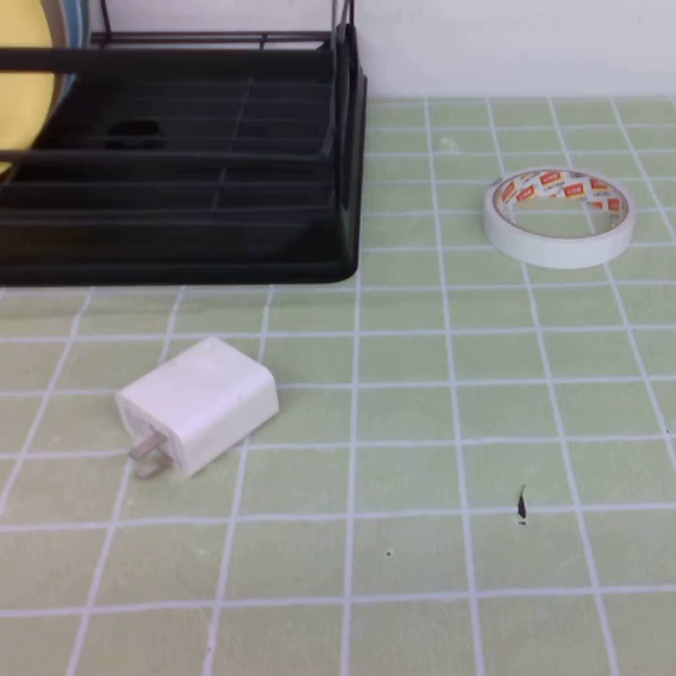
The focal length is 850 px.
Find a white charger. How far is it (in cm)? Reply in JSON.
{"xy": [207, 397], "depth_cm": 37.1}
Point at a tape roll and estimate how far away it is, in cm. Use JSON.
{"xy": [524, 245], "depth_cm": 50.0}
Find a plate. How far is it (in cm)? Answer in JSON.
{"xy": [26, 92], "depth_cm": 47.6}
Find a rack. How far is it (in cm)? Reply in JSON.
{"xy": [199, 155], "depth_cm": 47.0}
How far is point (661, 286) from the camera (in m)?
0.492
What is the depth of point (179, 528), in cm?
35.2
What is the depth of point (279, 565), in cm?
34.1
